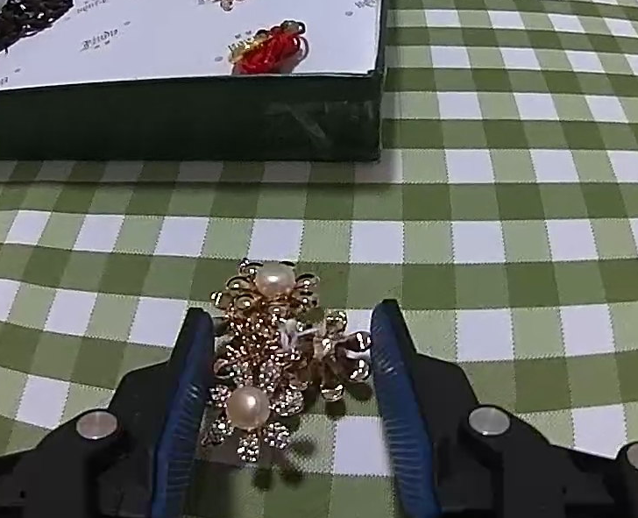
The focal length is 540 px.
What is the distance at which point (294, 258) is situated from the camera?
0.150 meters

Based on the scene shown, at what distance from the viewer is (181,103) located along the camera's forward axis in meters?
0.149

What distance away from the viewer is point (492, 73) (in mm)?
186

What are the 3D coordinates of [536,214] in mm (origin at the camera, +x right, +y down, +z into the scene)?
(65, -12, 150)

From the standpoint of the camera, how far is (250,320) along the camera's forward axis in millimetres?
118

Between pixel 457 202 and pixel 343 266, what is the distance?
1.56 inches

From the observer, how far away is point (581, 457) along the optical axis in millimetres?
74

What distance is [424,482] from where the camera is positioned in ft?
0.234

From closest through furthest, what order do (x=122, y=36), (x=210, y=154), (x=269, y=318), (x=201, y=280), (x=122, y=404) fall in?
(x=122, y=404) → (x=269, y=318) → (x=201, y=280) → (x=210, y=154) → (x=122, y=36)

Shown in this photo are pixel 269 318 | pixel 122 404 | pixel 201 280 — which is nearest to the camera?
pixel 122 404

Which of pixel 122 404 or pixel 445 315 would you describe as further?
pixel 445 315

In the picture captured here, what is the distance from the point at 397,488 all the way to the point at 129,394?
64mm

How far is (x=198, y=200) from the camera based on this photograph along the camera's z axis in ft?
0.538

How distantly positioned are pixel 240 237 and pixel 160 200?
0.104 ft

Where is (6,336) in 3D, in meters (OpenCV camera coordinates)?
(-0.093, 0.026, 0.141)

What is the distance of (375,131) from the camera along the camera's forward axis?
0.504ft

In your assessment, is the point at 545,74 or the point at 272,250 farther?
the point at 545,74

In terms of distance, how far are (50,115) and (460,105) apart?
5.53 inches

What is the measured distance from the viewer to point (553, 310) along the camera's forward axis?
5.24 inches

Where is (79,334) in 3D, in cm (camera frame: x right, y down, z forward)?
(-6.7, 2.3, 14.1)

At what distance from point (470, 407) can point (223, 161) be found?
118 mm

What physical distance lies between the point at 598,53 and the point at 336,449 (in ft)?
0.602
